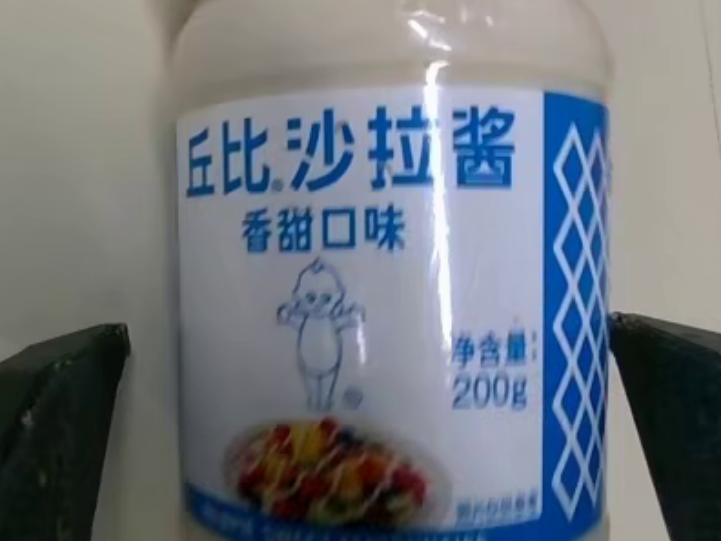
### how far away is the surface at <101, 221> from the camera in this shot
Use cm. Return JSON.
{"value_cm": 10.2}

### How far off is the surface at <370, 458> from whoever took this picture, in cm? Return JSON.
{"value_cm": 7.5}

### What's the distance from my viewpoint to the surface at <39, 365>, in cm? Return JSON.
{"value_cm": 7.2}

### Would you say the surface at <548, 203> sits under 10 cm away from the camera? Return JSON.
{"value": true}

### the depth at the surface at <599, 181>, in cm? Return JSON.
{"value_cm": 8.8}

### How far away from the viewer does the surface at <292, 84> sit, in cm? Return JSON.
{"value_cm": 7.3}

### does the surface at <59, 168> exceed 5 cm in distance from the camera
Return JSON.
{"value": true}

